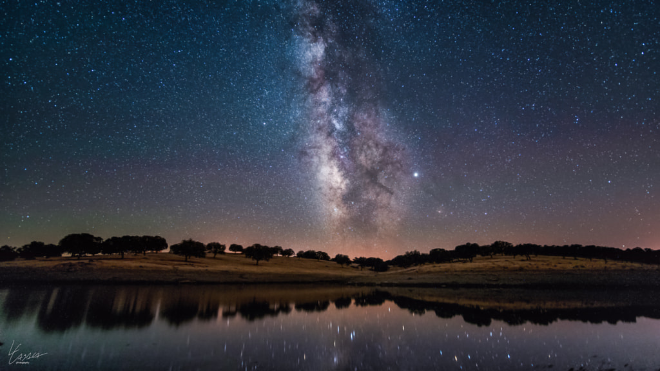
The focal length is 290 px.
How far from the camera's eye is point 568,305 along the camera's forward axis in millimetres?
36719

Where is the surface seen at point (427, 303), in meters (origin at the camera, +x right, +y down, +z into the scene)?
(13.38, 16.23, 39.56)

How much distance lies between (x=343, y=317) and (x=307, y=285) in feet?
164

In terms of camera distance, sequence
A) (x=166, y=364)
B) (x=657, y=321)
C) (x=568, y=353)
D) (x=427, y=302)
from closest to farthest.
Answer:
(x=166, y=364)
(x=568, y=353)
(x=657, y=321)
(x=427, y=302)

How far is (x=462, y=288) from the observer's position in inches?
2467

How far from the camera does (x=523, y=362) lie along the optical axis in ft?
47.6

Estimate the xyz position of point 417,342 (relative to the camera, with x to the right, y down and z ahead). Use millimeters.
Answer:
(5652, 10083, 18422)

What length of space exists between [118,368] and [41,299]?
3071 cm

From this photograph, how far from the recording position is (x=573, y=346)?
59.2ft

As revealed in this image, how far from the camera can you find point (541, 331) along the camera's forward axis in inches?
877

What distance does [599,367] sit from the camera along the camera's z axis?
46.0 feet

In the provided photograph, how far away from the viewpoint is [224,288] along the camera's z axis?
54250mm

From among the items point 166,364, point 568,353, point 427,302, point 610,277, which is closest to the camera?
point 166,364

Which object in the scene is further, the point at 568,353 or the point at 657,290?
the point at 657,290

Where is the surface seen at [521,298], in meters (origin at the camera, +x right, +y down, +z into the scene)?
(29.49, 17.46, 44.25)

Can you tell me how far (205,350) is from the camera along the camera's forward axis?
1540 centimetres

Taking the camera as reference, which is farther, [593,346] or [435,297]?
[435,297]

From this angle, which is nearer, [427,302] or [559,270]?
[427,302]

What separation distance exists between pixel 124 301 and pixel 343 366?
31.5m

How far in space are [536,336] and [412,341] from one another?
9653mm

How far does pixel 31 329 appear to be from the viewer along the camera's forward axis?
18.7 metres

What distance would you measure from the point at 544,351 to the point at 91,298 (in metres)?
44.6

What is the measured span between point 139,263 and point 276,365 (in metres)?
75.1
